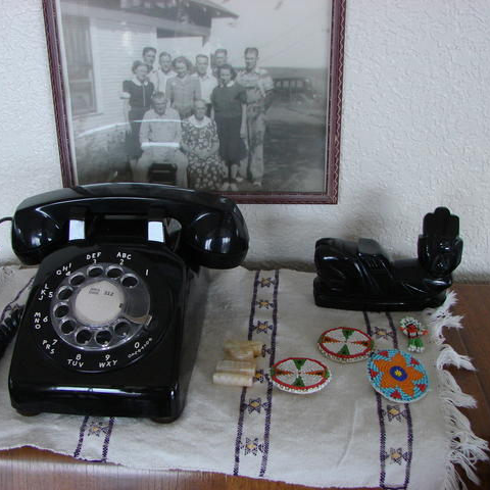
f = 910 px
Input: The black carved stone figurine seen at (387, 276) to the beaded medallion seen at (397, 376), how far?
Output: 13.4 centimeters
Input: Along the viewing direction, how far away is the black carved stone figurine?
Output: 93.4 centimeters
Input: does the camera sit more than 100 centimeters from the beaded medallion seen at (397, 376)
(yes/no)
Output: No
